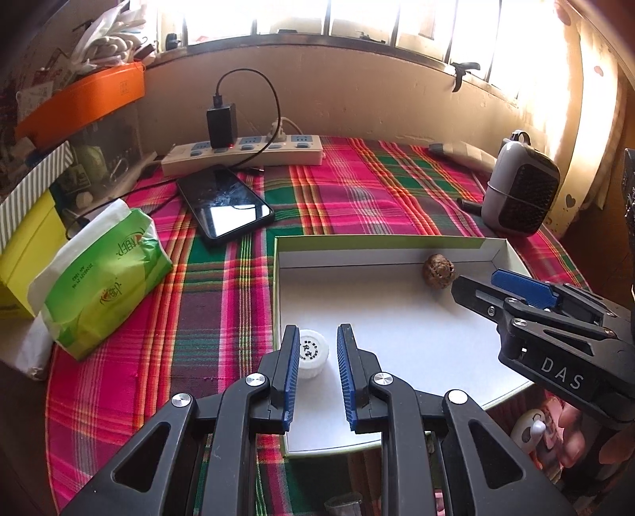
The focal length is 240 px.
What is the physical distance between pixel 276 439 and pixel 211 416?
0.260 feet

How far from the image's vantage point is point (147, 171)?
1.094 ft

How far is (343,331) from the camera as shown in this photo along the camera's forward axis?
11.1 centimetres

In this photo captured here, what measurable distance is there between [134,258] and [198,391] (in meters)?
0.114

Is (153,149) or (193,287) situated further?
(153,149)

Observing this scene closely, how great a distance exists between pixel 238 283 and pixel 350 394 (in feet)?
0.474

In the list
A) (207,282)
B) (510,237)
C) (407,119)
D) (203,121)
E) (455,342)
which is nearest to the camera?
(455,342)

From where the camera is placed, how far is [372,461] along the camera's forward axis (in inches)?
4.44

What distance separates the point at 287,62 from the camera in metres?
0.338

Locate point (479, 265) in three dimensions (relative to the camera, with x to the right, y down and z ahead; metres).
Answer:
(0.177, -0.005, 0.225)

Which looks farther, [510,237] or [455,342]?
[510,237]

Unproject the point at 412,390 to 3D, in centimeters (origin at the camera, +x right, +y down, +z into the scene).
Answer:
(3.2, 4.1, 7.1)

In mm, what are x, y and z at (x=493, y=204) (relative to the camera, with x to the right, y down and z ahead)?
(232, -87, 254)

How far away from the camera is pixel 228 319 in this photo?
0.172m

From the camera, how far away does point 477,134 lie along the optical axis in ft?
1.541

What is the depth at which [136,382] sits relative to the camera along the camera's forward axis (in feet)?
0.421

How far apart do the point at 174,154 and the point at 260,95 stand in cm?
20.4

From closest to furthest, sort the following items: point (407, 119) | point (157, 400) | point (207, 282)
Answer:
point (157, 400) → point (207, 282) → point (407, 119)

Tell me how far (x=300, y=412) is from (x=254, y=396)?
76 millimetres

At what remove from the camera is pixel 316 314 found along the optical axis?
0.179 metres

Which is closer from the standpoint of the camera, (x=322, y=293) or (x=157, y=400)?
(x=157, y=400)

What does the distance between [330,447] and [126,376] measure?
15.3 cm

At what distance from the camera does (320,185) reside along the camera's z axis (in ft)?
0.963
